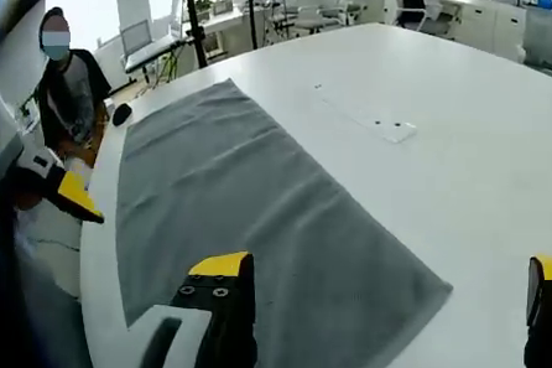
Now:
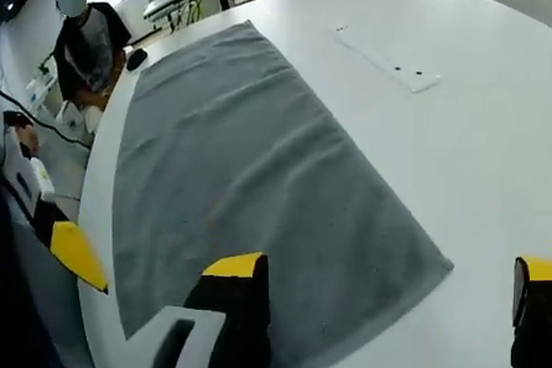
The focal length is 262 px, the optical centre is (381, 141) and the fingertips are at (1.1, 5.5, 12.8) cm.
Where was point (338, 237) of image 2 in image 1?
[348, 276]
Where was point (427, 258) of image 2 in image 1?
[429, 284]
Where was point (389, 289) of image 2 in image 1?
[398, 316]
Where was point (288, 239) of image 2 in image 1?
[303, 284]
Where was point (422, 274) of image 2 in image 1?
[426, 298]
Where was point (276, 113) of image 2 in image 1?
[273, 171]
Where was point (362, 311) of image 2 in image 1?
[378, 337]
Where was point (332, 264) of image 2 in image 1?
[345, 300]
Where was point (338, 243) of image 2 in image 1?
[348, 282]
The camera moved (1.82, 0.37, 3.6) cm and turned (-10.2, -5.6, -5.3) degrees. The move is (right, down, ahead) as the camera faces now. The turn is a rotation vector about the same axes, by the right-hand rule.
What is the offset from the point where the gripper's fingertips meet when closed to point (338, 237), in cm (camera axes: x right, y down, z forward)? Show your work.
In image 1: (348, 276)
Lens distortion: too large to triangulate
Depth by eye ~ 20.8 cm
Right of the camera ~ -3.6 cm
Down from the camera ~ 8.1 cm
Offset = (right, down, depth) - fingertips = (-3.6, 8.1, 20.8) - (1.1, 5.5, 12.8) = (-4.7, 2.6, 8.0) cm
Between the fingers? no
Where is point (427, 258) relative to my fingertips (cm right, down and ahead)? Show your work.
In image 1: (429, 284)
Lens distortion: too large to triangulate
Depth by eye ~ 19.5 cm
Right of the camera ~ 3.7 cm
Down from the camera ~ 9.5 cm
Offset = (right, down, depth) - fingertips = (3.7, 9.5, 19.5) - (1.1, 5.5, 12.8) = (2.6, 4.0, 6.7) cm
Between the fingers? no
